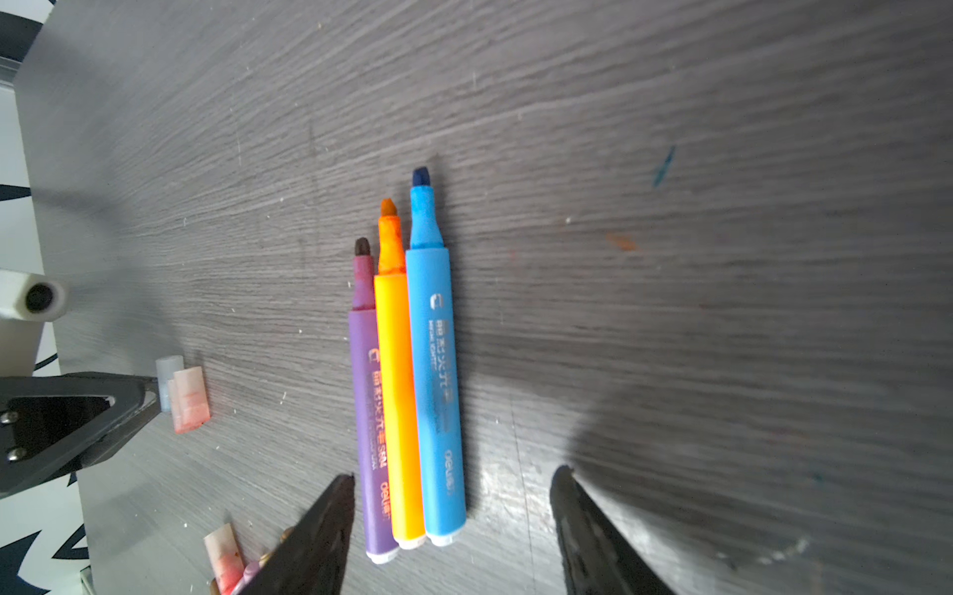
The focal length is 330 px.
Query: Give me the side offset to the blue pen @ (x=428, y=257), measured from the fingertips.
Result: Measured left/right from the fingertips, the blue pen @ (x=428, y=257) sits 0.008 m to the left.
Query: What movement along the gripper's own three axes takes its tips to the orange pen @ (x=392, y=269)?
Result: Relative to the gripper's fingertips, the orange pen @ (x=392, y=269) is positioned 0.021 m to the left, 0.043 m up and 0.048 m forward.
Query: Find the depth of the purple pen @ (x=362, y=319).
Result: The purple pen @ (x=362, y=319) sits 0.127 m from the camera.
Query: how far to strafe and how far to raise or lower to aim at the purple pen @ (x=362, y=319)
Result: For a straight-on approach to the purple pen @ (x=362, y=319), shift the end effector 0.034 m to the left and 0.024 m up.
Query: What's the distance to the blue pen @ (x=428, y=257) from the camera position?
Result: From the viewpoint of this photo, the blue pen @ (x=428, y=257) is 0.109 m away.
Query: vertical offset of the blue pen @ (x=428, y=257) from the tool axis in the gripper frame?
Result: In the gripper frame, the vertical correction needed to align with the blue pen @ (x=428, y=257) is 0.050 m up.
